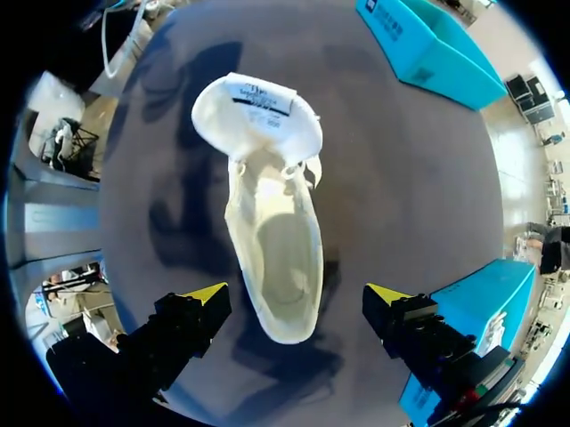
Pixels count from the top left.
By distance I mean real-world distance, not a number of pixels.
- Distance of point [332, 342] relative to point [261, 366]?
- Around 12.9 cm
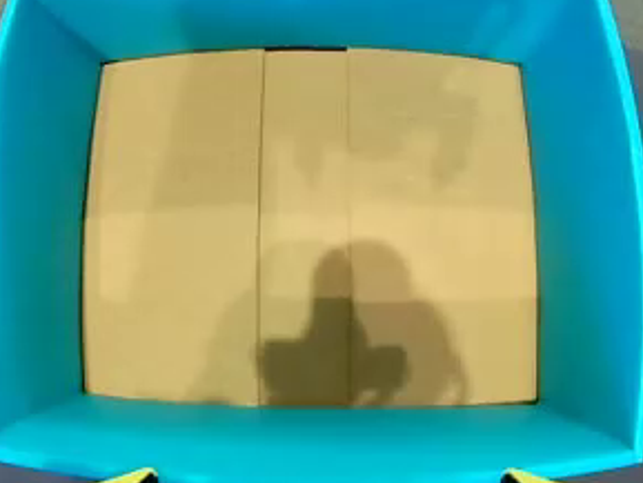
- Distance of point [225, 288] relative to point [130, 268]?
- Around 7.9 cm
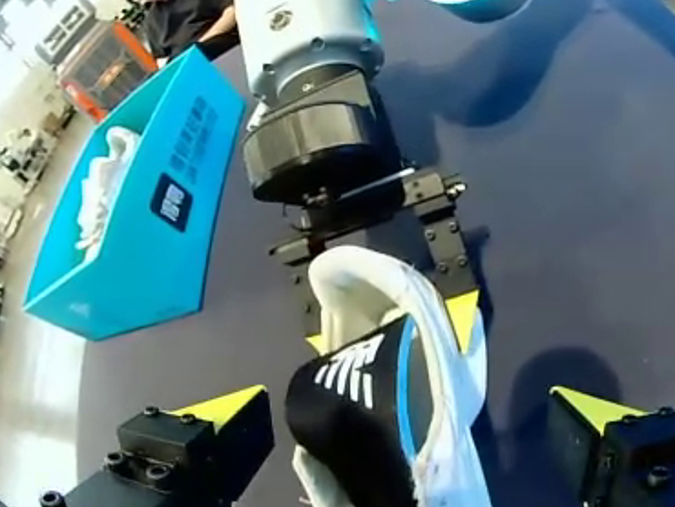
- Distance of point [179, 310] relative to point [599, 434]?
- Around 43.0 cm
